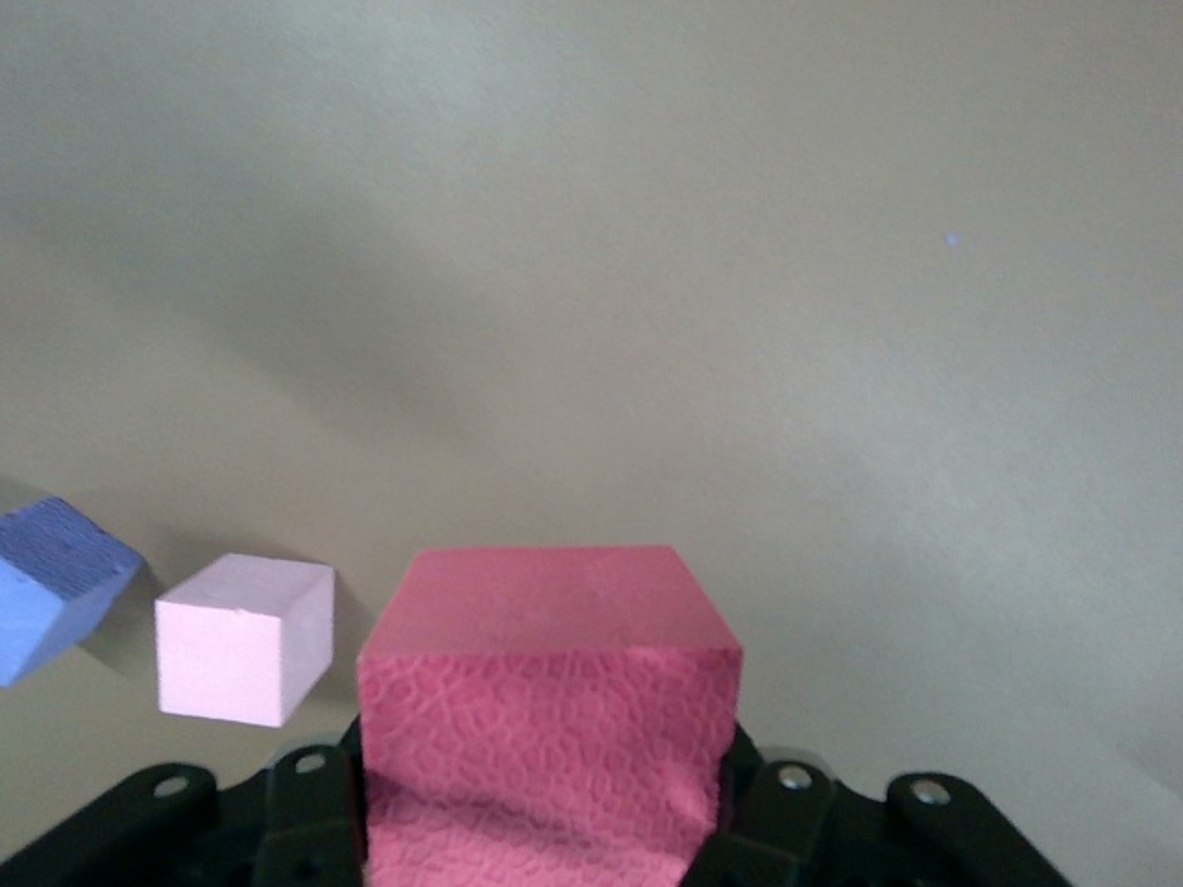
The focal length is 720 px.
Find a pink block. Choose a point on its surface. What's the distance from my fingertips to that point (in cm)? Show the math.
Where the fingertips would meet: at (552, 722), depth ≈ 16.4 cm
Pink block: at (246, 638), depth ≈ 33.3 cm
Forward = object depth - fingertip depth = 33.3 - 16.4 = 16.9 cm
Right of the fingertips ≈ -15.4 cm
Down from the fingertips ≈ 2.5 cm
Distance = sqrt(forward^2 + right^2 + down^2) = sqrt(16.9^2 + (-15.4)^2 + 2.5^2) = 23.0 cm
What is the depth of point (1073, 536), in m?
0.372
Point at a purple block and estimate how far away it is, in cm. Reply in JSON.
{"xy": [47, 586], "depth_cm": 34.0}
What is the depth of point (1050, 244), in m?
0.340
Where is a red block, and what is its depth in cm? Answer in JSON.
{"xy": [544, 704], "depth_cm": 10.8}
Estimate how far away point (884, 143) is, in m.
0.333
